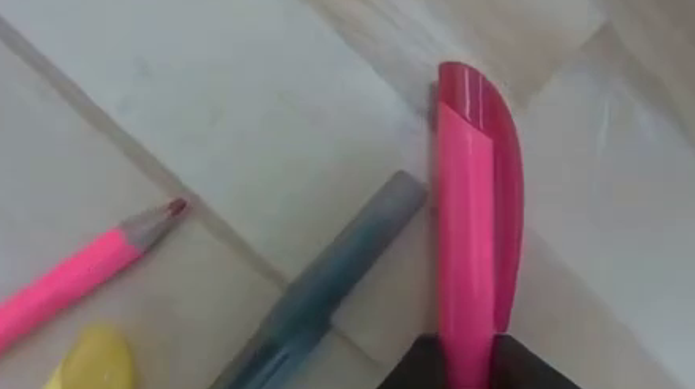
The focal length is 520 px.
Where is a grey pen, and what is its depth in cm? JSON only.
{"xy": [285, 340], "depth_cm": 9.4}
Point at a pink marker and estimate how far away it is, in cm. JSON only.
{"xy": [478, 160], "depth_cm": 9.0}
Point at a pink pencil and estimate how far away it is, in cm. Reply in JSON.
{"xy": [119, 247], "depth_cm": 8.9}
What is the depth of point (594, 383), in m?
0.11
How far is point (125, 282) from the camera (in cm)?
9.0
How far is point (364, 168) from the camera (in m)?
0.10
